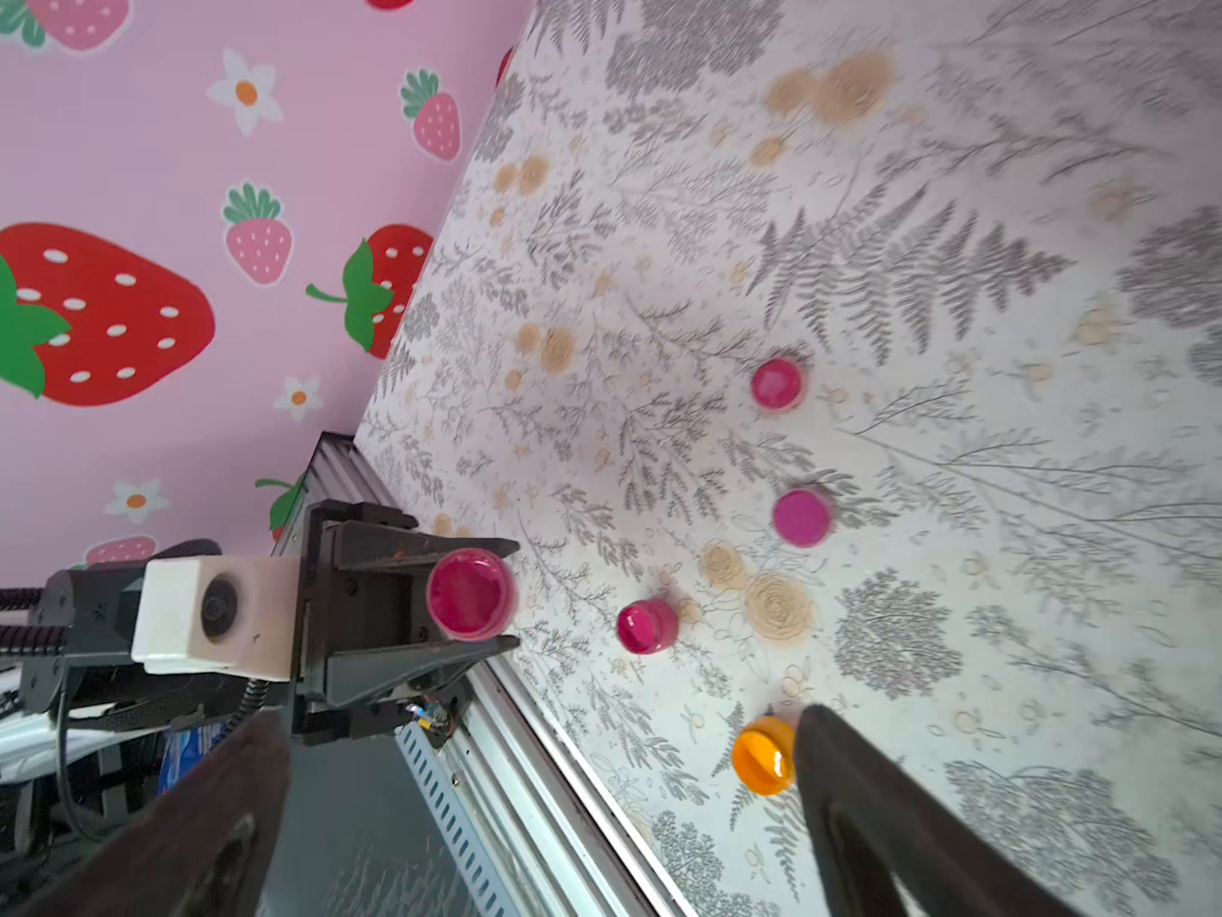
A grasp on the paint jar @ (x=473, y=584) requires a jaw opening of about 3 cm.
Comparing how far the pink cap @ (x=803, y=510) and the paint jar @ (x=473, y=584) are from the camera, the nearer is the paint jar.
